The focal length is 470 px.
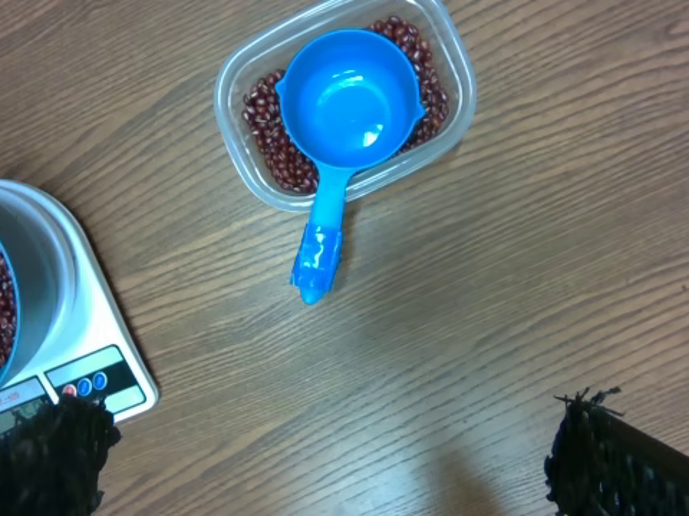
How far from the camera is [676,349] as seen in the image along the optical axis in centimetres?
37.0

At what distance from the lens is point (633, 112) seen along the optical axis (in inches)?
13.99

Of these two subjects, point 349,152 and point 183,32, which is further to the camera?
point 183,32

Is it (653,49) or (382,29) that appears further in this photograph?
(653,49)

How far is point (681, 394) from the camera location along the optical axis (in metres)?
0.373

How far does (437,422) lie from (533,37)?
1.019 ft

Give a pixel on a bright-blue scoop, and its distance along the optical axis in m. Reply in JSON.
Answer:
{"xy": [349, 103], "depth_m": 0.326}

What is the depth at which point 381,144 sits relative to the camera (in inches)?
12.30

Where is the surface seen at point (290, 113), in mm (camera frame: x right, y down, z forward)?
(-34, -92, 297)

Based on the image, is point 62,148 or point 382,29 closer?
point 382,29

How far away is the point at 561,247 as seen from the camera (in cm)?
36.6

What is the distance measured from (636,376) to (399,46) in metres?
0.313

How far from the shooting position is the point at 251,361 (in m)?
0.383

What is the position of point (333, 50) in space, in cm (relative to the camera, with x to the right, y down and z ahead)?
(-0.7, -13.5, 30.1)

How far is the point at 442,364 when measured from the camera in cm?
37.8

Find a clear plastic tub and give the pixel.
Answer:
(230, 88)

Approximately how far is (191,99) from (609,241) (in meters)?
0.346

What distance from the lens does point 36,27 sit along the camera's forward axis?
36.4 centimetres

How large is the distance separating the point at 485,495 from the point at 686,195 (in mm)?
286
